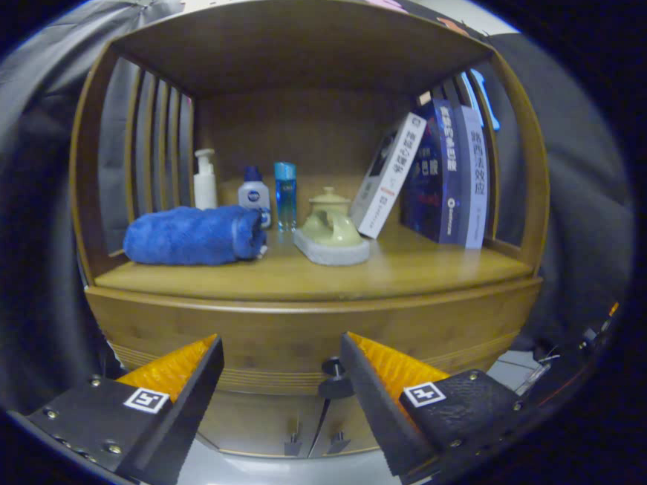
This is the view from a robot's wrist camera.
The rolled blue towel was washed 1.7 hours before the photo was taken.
Depth-wise, the countertop at (x=324, y=278) or the spot at (x=374, y=197): which comes first? countertop at (x=324, y=278)
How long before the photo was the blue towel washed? 1.7 hours
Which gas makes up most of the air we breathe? Nitrogen
Please report the distance between the lens and the spot at (x=335, y=269). Measure in millimeters. 256
Say which is more distant from the camera: the spot at (x=307, y=394) or the spot at (x=300, y=118). spot at (x=300, y=118)
Is the spot at (x=137, y=274) less than 400 mm out from the lens? (Y/N) Y
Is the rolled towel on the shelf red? No, it's blue
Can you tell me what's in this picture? A gripper with two orange-lined fingers faces a wooden shelf holding a rolled blue towel, some bottles, a pale green lidded object on a light base, and several books.
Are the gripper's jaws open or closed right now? They are open
